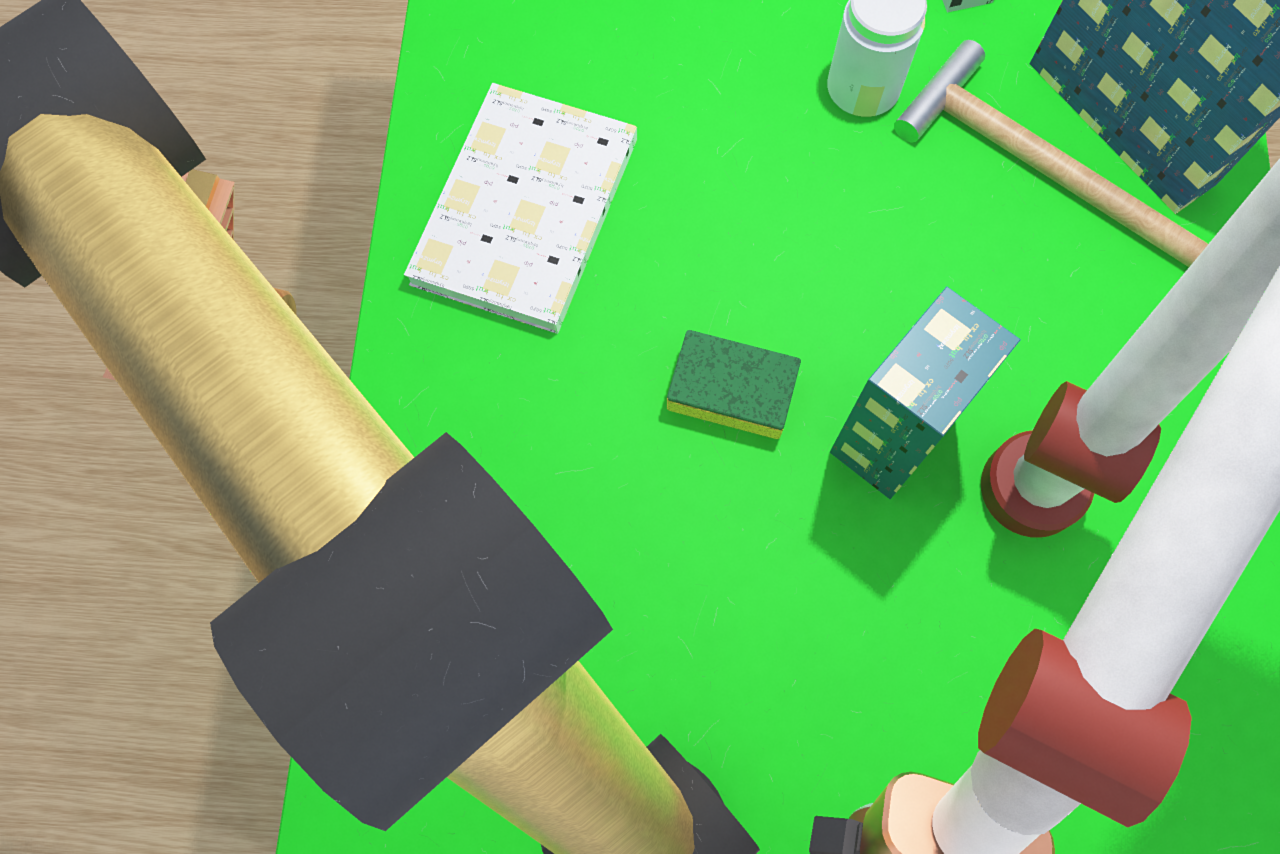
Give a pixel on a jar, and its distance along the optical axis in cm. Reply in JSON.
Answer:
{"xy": [874, 54], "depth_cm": 93.7}

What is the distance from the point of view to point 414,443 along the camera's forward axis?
936 mm

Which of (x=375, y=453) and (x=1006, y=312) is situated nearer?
(x=375, y=453)

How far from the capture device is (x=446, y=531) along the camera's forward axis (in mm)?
337

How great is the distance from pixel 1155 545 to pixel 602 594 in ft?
1.62

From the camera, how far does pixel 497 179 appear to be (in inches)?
38.92

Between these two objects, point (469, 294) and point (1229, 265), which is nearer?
point (1229, 265)

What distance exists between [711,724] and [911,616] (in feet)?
0.60

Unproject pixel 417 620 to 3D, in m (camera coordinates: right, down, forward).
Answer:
(-0.067, 0.058, 0.329)

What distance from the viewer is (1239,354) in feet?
1.56

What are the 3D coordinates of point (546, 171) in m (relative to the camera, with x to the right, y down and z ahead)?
(-0.084, -0.230, 0.990)

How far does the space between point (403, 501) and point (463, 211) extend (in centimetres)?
67.2

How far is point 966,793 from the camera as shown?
0.56 meters

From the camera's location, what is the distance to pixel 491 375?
95.4 cm

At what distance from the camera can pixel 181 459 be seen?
38.8 cm

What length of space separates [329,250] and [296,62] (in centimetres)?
37.3

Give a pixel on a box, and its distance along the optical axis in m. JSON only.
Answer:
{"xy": [921, 391], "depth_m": 0.757}

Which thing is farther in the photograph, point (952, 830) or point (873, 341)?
point (873, 341)

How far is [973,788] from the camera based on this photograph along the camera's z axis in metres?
0.55
